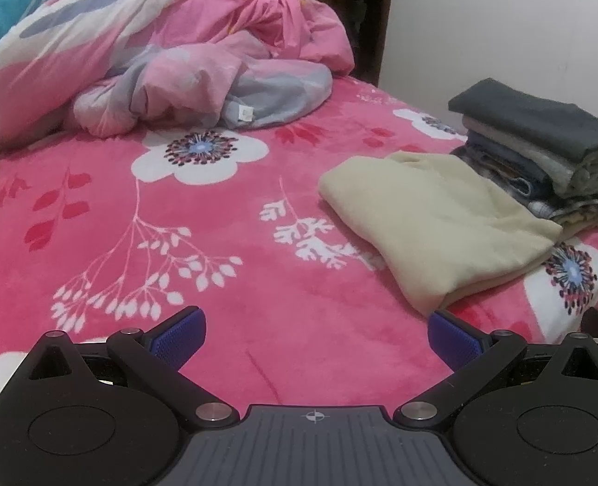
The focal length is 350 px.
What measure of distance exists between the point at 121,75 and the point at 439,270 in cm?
67.4

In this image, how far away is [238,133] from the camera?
0.63 m

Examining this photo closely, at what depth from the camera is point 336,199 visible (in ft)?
1.33

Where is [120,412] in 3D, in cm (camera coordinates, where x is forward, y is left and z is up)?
(5.8, 3.6, -3.4)

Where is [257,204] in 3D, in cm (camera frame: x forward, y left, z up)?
(45.0, 5.4, 5.0)

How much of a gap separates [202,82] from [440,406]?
0.62m

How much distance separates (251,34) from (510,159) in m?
0.75

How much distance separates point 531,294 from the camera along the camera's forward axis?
32.8cm

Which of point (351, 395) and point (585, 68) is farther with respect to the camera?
point (585, 68)

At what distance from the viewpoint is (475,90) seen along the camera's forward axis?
1.548 feet

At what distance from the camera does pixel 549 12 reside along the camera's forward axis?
2.871 ft

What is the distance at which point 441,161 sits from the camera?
468 mm

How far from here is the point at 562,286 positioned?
1.129 ft

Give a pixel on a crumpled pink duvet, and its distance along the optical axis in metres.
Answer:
[204,26], 0.683 metres

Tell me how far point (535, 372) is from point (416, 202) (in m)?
0.30

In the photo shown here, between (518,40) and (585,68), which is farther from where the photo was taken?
(518,40)

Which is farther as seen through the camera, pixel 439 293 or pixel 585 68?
pixel 585 68

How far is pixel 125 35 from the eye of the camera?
550 millimetres
